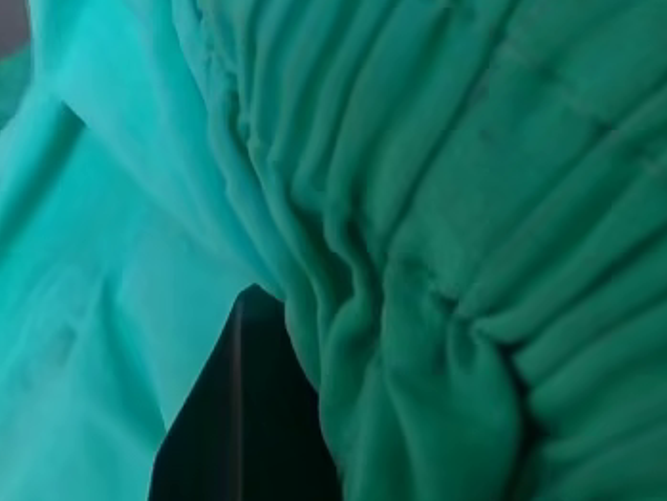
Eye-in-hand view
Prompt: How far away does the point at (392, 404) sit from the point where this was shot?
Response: Around 6.6 cm

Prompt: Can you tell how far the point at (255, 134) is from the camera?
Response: Around 7.5 cm

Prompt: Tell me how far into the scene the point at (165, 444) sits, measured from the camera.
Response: Around 7.3 cm

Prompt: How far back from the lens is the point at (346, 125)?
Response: Around 6.8 cm

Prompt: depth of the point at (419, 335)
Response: Around 6.6 cm

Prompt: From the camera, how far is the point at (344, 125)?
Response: Around 6.8 cm

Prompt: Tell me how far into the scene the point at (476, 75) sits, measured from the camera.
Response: Around 6.4 cm

